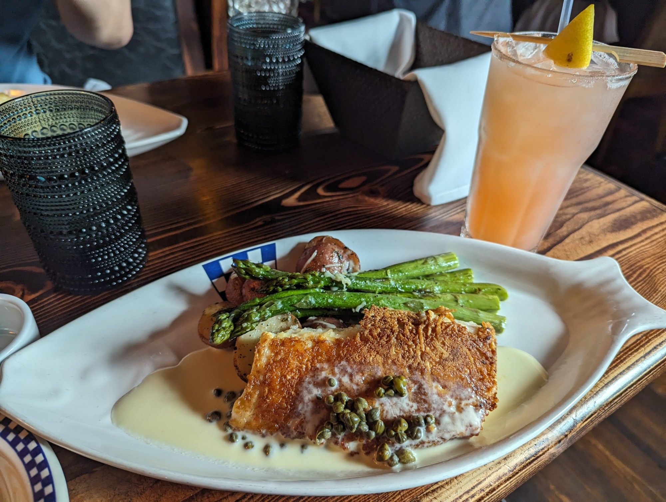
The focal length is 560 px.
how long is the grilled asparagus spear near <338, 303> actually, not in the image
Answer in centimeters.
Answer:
16.9 centimetres.
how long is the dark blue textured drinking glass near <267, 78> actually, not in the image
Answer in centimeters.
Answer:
11.6 centimetres.
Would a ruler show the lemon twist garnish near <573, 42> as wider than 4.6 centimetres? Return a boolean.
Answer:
False
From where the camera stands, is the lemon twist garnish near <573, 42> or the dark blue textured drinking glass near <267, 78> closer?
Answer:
The lemon twist garnish.
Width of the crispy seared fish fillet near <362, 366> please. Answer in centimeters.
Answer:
7.4 centimetres.
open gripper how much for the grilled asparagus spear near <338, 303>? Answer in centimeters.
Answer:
1.1 centimetres.
